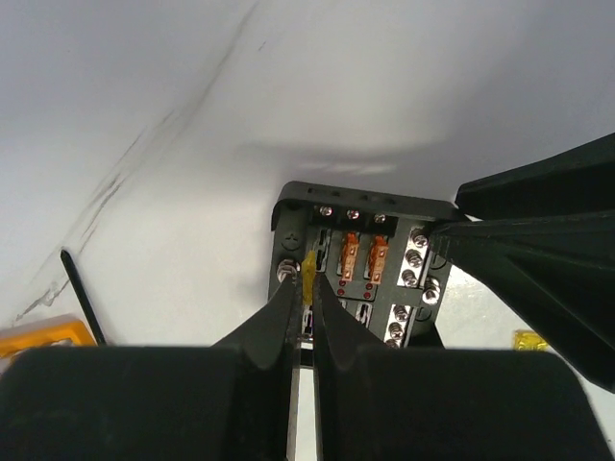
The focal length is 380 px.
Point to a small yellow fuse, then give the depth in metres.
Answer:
[308, 272], 0.144 metres

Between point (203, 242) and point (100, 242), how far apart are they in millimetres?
57

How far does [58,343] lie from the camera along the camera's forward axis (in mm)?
217

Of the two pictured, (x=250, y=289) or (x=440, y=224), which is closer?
(x=440, y=224)

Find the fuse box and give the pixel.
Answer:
[360, 274]

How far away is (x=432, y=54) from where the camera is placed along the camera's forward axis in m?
0.16

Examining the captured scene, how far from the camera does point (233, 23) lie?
160 millimetres

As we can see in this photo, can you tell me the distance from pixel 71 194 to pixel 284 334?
16.3 centimetres

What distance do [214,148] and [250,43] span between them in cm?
4.9

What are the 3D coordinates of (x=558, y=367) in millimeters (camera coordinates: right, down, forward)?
(22, 12, 33)

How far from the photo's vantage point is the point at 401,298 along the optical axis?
0.570ft

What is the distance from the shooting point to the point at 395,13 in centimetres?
15.6

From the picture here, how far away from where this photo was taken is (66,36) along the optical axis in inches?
6.52

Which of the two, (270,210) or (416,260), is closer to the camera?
(416,260)

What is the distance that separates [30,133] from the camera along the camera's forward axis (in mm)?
182

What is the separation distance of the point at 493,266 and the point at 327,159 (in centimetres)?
8.6

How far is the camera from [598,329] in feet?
0.38

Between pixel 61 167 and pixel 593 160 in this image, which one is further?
pixel 61 167

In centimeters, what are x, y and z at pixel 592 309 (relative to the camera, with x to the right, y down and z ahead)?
(8.9, 2.4, 11.7)
